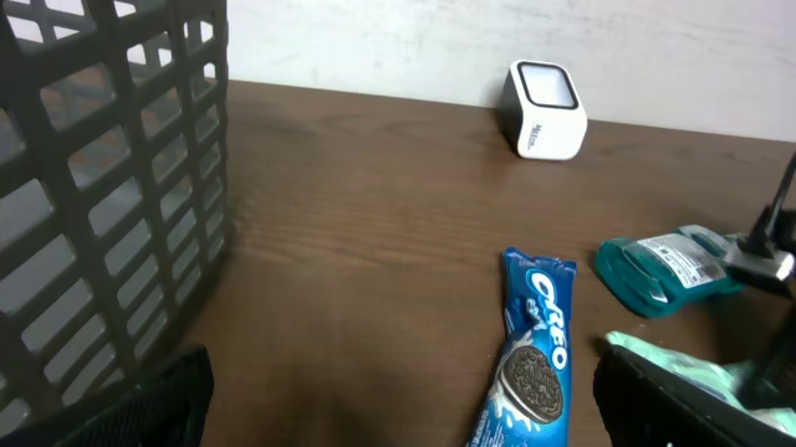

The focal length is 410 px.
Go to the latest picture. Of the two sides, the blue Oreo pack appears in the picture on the right.
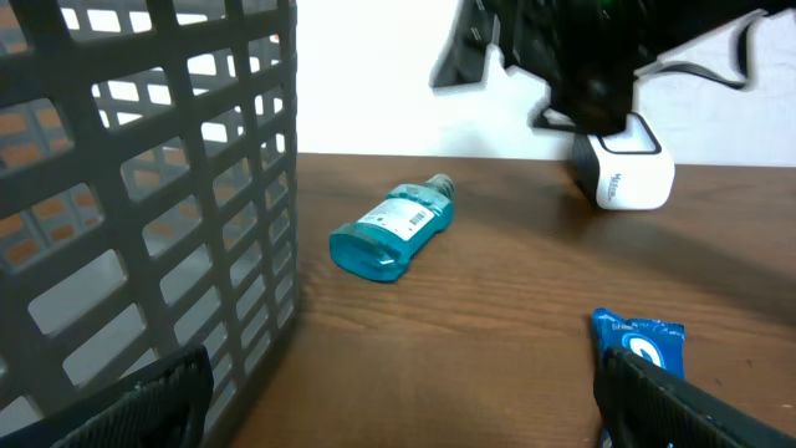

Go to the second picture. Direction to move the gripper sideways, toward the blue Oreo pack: right.
